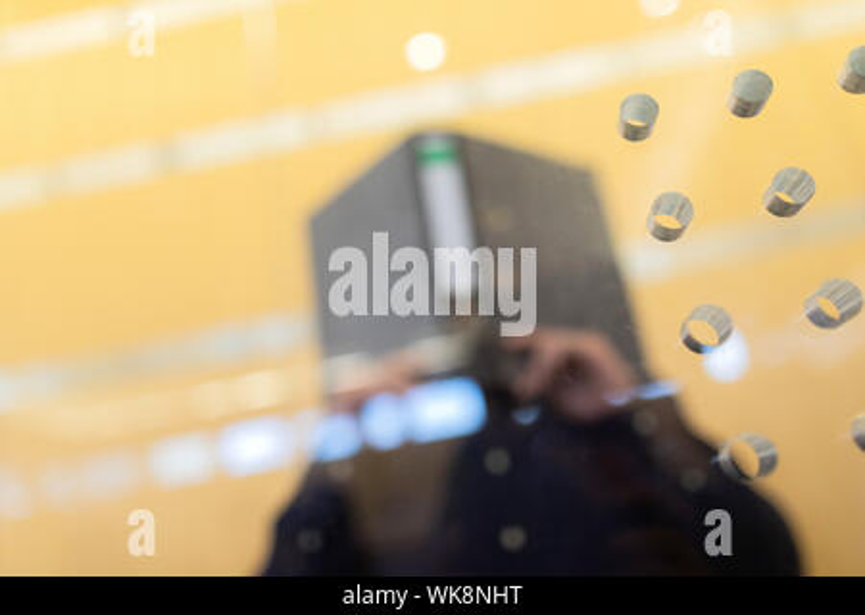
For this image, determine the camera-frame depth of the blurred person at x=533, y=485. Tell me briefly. Approximately 92.5 cm.
